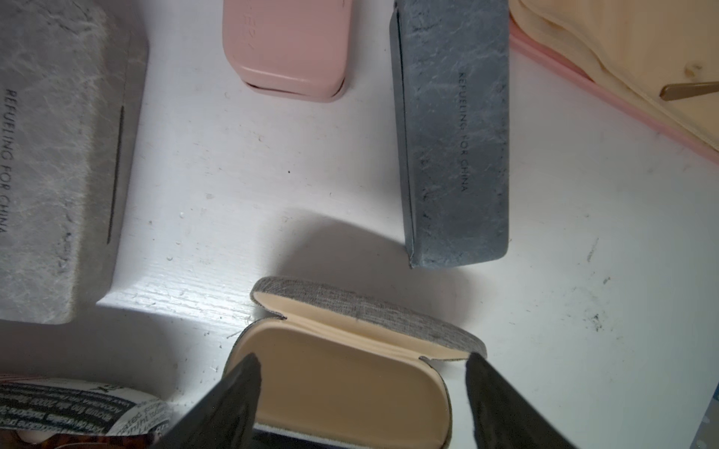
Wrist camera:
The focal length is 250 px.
Lateral shift needed to align the end effector with the marbled grey case at column 73, row 58?
Left 5.4 inches
camera to the marbled grey case at column 73, row 58 distance pls
4.7 inches
How far is the lid at column 400, row 320 from the end of the gripper fingers?
2.3 inches
